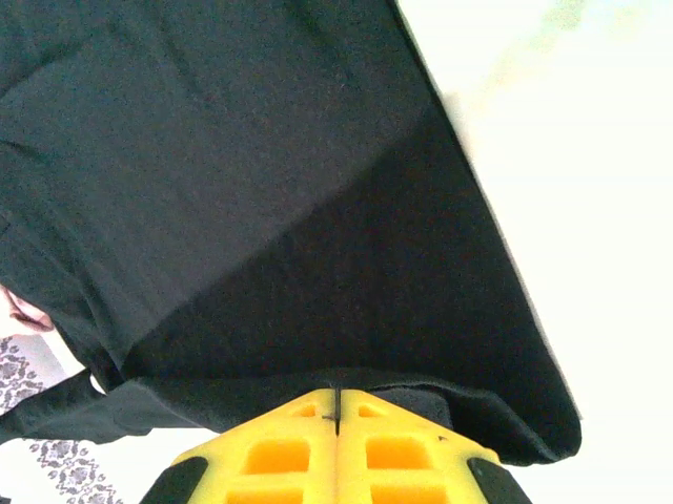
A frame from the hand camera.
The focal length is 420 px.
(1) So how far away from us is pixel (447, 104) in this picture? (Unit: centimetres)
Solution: 12.8 cm
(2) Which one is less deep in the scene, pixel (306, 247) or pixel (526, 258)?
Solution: pixel (526, 258)
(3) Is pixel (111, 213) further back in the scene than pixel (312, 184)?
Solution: yes
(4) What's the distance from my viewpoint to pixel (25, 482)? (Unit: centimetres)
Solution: 72.3 cm
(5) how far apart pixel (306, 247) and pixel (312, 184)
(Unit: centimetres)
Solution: 3.3 cm
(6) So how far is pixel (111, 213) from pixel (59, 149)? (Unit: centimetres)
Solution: 6.2 cm
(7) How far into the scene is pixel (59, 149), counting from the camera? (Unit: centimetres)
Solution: 31.1 cm
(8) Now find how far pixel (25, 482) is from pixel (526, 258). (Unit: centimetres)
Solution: 93.7 cm
